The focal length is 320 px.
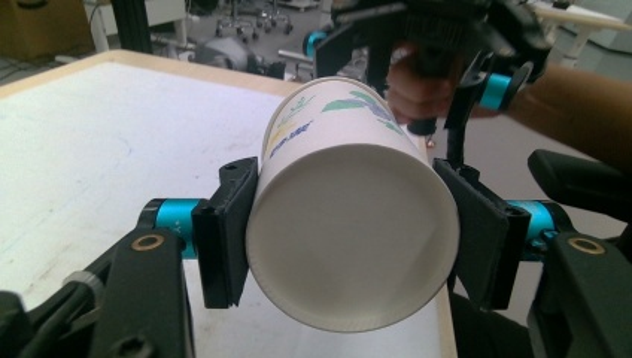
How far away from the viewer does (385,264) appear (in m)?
0.083

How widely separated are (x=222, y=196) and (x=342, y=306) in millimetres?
43

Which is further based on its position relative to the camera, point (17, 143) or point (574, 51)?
point (574, 51)

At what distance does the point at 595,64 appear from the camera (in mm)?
3672

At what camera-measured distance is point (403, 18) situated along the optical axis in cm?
20.6

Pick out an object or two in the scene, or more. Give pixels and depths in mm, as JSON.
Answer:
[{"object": "cup", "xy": [351, 230], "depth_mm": 80}]

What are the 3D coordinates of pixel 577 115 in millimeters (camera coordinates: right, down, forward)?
(220, -53, 270)

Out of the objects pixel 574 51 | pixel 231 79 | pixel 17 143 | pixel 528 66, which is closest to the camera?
pixel 528 66

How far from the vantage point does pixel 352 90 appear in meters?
0.132

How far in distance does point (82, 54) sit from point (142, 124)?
7.901ft

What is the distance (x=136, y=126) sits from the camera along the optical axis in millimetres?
371

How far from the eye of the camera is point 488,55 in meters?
0.159

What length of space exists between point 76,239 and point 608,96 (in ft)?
1.405

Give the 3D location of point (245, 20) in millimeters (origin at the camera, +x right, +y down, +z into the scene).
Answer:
(-757, -1688, 3431)

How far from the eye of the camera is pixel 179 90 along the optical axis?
46.5 centimetres

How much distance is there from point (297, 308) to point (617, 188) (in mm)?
365

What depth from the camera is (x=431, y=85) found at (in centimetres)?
23.2

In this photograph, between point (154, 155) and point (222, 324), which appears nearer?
point (222, 324)
